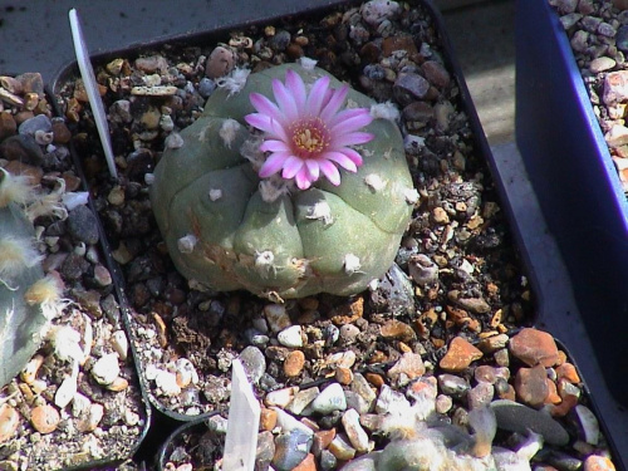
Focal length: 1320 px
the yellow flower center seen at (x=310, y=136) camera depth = 28.6 centimetres
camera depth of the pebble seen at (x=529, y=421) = 29.4 centimetres
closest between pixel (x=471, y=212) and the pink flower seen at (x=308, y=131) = the pink flower seen at (x=308, y=131)
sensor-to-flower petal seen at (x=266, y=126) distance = 27.7 centimetres
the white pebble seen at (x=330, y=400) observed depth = 29.9 centimetres
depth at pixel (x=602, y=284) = 33.5 centimetres
